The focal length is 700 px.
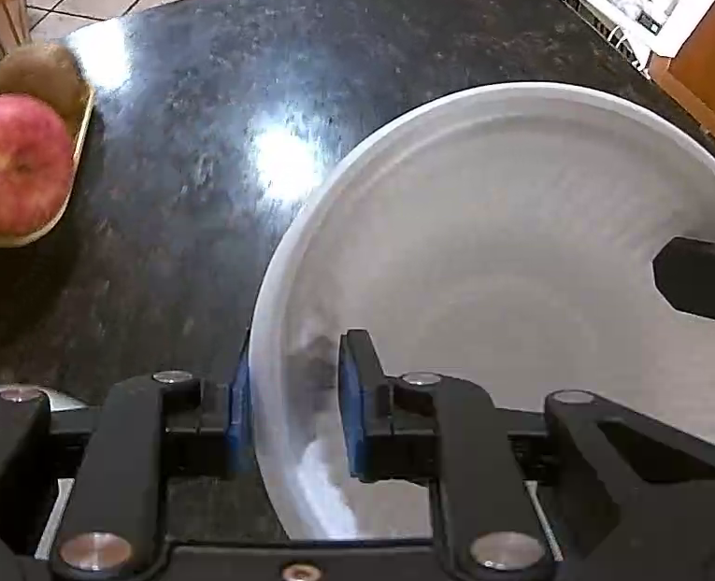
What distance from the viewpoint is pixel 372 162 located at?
146 mm

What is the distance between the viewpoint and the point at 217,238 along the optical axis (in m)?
0.389

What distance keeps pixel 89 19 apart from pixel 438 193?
227.2 cm

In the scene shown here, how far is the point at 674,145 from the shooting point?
15.0 centimetres

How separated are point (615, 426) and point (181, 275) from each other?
31.4 cm

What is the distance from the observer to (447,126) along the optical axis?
0.500ft

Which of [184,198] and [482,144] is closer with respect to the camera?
[482,144]

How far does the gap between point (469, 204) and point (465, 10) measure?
1.301 feet

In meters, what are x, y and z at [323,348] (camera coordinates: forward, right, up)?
(0.149, -0.007, -0.013)

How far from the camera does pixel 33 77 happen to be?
40.0 centimetres

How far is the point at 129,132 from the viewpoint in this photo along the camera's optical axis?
43.3 cm

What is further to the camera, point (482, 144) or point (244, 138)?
point (244, 138)

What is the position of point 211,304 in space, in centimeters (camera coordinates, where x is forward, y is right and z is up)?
(36.6, -7.7, -0.8)

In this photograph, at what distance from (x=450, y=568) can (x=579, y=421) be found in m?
0.038

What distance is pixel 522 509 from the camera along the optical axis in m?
0.071

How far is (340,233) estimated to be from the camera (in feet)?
0.494

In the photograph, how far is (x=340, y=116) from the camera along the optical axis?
442 mm

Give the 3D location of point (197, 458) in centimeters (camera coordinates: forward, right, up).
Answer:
(10.4, -2.4, -2.6)

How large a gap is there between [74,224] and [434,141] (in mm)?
302

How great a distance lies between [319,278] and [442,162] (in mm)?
40

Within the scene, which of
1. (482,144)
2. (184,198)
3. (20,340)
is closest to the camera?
(482,144)

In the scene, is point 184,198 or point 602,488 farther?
point 184,198

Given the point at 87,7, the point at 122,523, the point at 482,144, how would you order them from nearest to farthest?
1. the point at 122,523
2. the point at 482,144
3. the point at 87,7
